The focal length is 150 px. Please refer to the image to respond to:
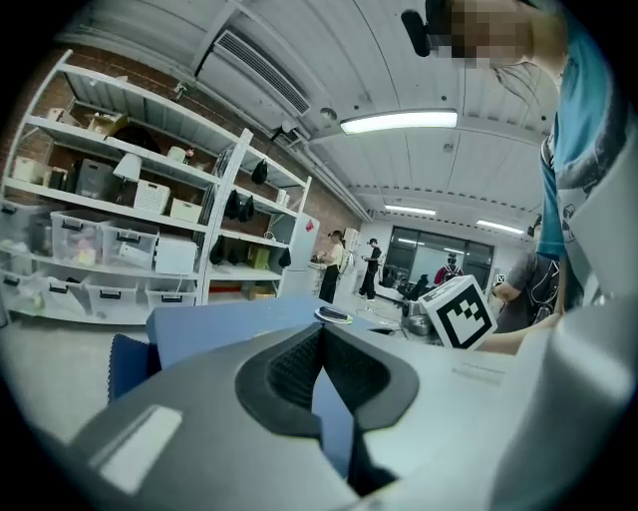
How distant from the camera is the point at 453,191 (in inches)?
91.11

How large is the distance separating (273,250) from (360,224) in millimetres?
3970

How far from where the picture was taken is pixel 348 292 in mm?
3997

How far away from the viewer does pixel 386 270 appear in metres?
4.799

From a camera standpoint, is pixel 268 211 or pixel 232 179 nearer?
pixel 232 179

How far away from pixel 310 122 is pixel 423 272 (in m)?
4.903

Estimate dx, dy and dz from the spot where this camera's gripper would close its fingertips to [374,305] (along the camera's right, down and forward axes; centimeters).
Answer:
(137.1, 136.1, 361.0)

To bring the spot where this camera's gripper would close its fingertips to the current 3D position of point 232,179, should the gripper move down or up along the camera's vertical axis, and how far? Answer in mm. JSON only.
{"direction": "up", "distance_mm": 696}

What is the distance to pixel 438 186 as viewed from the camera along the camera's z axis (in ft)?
7.822

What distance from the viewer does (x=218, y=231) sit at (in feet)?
3.792

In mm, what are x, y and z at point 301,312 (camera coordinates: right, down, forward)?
(-91, 272, 643)

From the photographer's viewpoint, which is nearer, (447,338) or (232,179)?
(447,338)

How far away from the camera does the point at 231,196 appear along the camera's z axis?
3.810 feet

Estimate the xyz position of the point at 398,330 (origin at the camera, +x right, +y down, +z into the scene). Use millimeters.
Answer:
(95, 98, 163)

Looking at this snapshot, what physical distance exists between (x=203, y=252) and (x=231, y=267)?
0.510 m

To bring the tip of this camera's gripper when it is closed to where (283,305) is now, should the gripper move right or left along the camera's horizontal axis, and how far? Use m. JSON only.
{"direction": "left", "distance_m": 0.185}

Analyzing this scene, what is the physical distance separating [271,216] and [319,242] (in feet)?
4.975

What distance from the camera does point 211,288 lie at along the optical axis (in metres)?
1.606

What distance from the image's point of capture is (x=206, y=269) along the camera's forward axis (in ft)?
3.688

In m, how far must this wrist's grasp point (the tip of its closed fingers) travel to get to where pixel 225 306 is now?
0.551

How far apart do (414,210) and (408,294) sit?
243.6 centimetres

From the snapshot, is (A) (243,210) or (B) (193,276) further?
(A) (243,210)

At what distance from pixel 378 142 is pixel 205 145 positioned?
7.431 ft

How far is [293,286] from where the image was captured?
2.212 m

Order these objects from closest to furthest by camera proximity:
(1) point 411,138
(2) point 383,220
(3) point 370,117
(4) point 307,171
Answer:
(3) point 370,117 < (1) point 411,138 < (4) point 307,171 < (2) point 383,220

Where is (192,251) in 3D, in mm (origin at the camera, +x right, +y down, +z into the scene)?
(-991, -10, 949)

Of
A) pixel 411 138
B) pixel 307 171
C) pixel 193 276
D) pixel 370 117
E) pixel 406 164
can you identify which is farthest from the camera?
pixel 307 171
